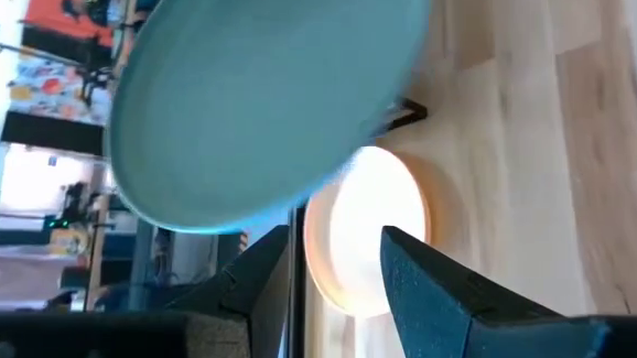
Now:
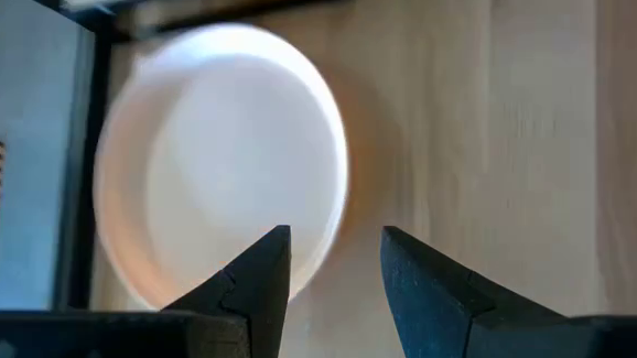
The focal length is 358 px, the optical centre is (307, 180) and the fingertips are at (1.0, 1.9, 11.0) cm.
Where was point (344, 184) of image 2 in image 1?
[425, 232]
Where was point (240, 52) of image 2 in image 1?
[366, 159]
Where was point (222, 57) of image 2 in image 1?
[357, 163]
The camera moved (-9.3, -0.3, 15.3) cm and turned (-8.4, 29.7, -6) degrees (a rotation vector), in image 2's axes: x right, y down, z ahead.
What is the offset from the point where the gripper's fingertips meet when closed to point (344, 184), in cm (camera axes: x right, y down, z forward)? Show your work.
In image 1: (425, 232)
Lens distortion: small
Without the rotation = (425, 232) rotated by (8.4, -29.7, 6) degrees = (231, 179)
Parallax in x = 231 − 344 = -113 px
Pixels from centre = 231 − 307 = -76 px
Depth = (focal length × move right − pixels from centre × move ahead) / parallax = (358 × (-9.3) − (-76) × 15.3) / (-113) = (-3329.4 − (-1162.8)) / (-113) = -2166.6 / (-113) = 19.2 cm
Right of the camera = (x − centre x) × depth / focal length = (344 − 307) × 19.2 / 358 = 2.0 cm
Down from the camera = (y − centre y) × depth / focal length = (184 − 180) × 19.2 / 358 = 0.2 cm
Offset = (right, down, depth) − fingertips = (2.0, 0.2, 19.2) − (1.0, 1.9, 11.0) = (1.0, -1.7, 8.2) cm
Would closing now pinch that exact spot? no
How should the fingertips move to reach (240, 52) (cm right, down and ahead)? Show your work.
In image 1: (366, 159)
Lens distortion: small
Without the rotation = (366, 159) rotated by (8.4, -29.7, 6) degrees = (179, 98)
Parallax in x = 179 − 240 = -61 px
Pixels from centre = 179 − 307 = -128 px
Depth = (focal length × move right − pixels from centre × move ahead) / parallax = (358 × (-9.3) − (-128) × 15.3) / (-61) = (-3329.4 − (-1958.4)) / (-61) = -1371 / (-61) = 22.5 cm
Right of the camera = (x − centre x) × depth / focal length = (240 − 307) × 22.5 / 358 = -4.2 cm
Down from the camera = (y − centre y) × depth / focal length = (52 − 180) × 22.5 / 358 = -8.0 cm
Offset = (right, down, depth) − fingertips = (-4.2, -8.0, 22.5) − (1.0, 1.9, 11.0) = (-5.2, -9.9, 11.5) cm
Would closing now pinch that exact spot? no
